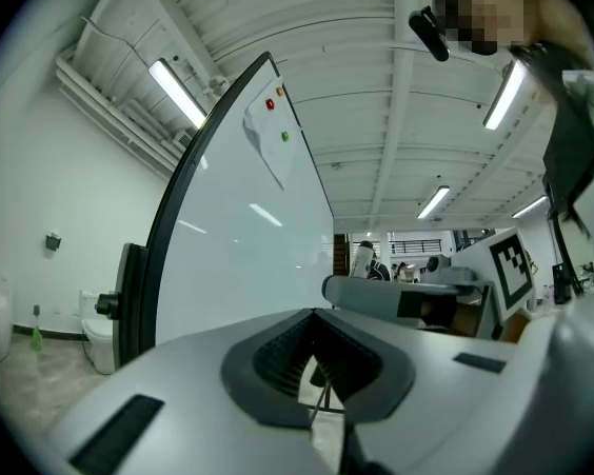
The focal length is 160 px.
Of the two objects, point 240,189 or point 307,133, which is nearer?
point 240,189

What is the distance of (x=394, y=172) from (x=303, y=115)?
5.420ft

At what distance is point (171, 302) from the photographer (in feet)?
0.463

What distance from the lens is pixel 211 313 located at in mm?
189

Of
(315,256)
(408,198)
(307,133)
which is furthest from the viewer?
(408,198)

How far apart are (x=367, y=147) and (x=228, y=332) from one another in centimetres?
234.8

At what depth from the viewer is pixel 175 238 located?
152 mm

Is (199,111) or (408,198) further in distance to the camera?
(408,198)

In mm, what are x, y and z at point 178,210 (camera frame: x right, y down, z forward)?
(-130, -29, 154)

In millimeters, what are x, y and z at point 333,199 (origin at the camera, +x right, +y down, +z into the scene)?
(753, -798, 3210)

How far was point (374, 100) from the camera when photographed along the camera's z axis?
119.2cm

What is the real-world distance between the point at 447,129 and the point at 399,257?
4159mm

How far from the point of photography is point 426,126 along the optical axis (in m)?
1.283

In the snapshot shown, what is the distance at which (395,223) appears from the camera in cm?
360.6

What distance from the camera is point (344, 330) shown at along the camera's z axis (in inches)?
2.94

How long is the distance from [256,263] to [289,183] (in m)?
0.257

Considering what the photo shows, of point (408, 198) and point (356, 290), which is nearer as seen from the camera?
point (356, 290)

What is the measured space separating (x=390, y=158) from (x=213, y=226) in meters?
2.422

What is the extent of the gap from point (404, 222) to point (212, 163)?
441.5 cm

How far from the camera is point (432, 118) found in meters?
1.155

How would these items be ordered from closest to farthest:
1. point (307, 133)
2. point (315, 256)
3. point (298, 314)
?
point (298, 314) → point (315, 256) → point (307, 133)

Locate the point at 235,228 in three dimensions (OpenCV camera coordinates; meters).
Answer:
(-0.096, -0.015, 0.242)

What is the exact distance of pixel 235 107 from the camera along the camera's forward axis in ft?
0.720
